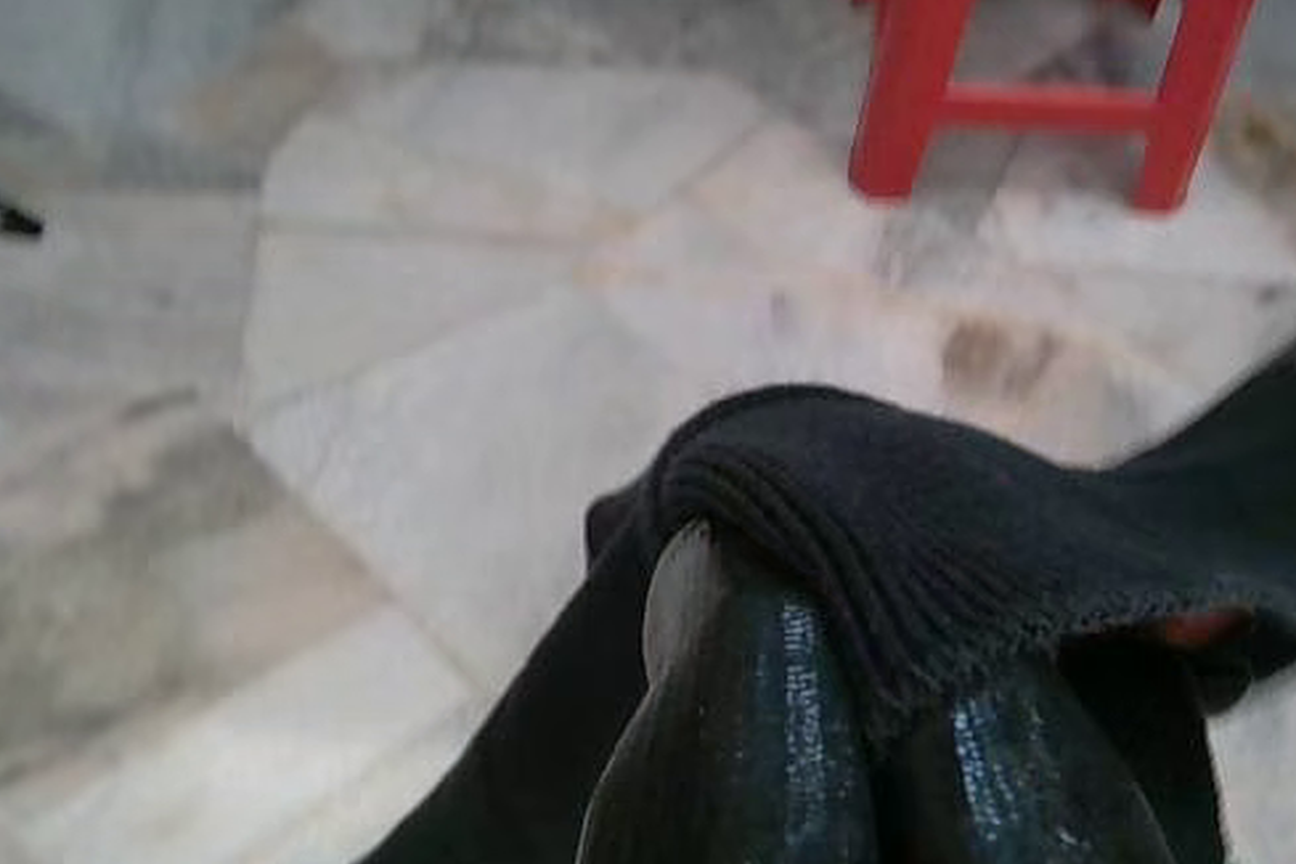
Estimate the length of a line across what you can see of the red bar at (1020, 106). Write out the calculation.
Real size ≈ 19.9 cm
Edge pixels: (942, 105), (1151, 109)
Size in pixels = √((1151 − 942)² + (109 − 105)²) = 209 px
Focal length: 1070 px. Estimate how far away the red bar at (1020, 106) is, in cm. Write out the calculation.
Distance from the camera = focal length × real size ÷ size in pixels = 1070 × 19.9 ÷ 209 = 101.9 cm
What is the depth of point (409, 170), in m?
1.048
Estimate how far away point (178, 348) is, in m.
0.946
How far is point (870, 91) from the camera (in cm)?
100.8
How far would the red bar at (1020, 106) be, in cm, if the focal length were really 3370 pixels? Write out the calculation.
Distance from the camera = focal length × real size ÷ size in pixels = 3370 × 19.9 ÷ 209 = 320.9 cm
